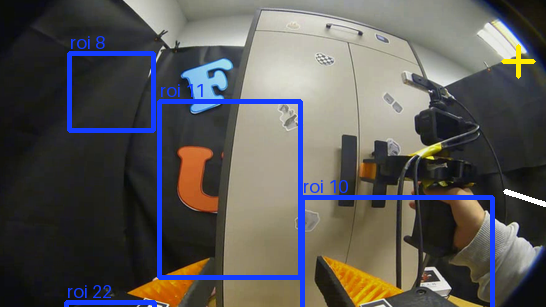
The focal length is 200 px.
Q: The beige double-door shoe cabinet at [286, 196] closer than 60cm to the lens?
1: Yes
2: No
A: 1
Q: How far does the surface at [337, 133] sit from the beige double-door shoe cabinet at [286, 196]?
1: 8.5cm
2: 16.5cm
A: 2
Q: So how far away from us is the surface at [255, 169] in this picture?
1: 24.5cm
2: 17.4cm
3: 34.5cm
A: 3
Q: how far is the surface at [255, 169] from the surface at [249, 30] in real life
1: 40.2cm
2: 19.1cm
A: 1
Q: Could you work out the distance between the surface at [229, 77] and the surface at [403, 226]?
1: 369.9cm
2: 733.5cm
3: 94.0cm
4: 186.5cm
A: 3
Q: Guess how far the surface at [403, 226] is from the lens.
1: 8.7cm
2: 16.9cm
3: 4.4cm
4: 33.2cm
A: 4
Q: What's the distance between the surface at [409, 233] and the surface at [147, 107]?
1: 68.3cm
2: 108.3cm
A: 2
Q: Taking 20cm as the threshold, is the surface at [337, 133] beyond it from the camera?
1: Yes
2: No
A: 1
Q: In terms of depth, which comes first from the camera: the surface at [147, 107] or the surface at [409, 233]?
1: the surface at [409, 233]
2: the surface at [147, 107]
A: 1
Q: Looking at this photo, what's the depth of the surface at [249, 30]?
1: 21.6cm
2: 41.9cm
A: 2
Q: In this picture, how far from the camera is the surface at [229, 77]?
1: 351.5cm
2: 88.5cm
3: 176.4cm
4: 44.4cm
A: 2
